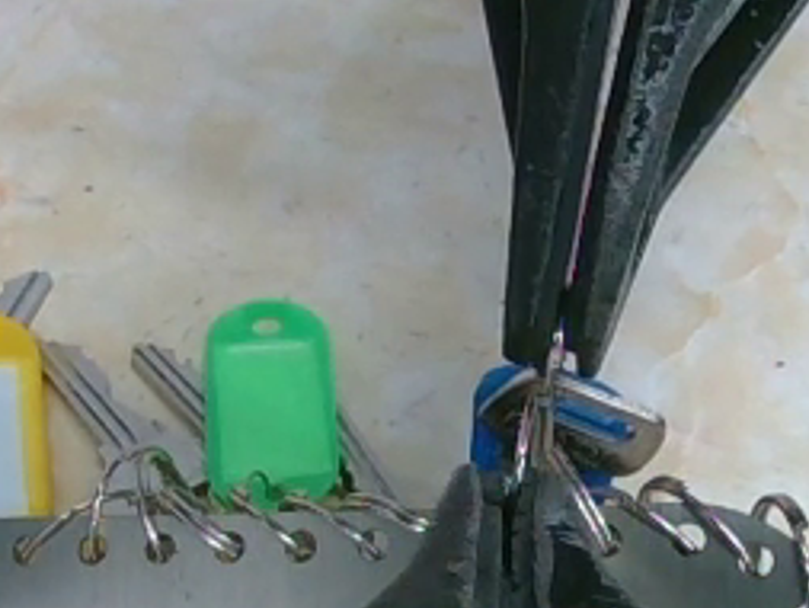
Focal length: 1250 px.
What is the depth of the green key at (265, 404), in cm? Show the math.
True size ≈ 2.1 cm
Edge pixels: (207, 409), (334, 399)
Size in pixels = √((334 − 207)² + (409 − 399)²) = 127 px
Distance = focal length × true size / size in pixels = 1250 × 2.1 / 127 = 20.7 cm
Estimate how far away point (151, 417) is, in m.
0.219
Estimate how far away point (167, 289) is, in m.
0.234
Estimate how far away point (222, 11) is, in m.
0.278
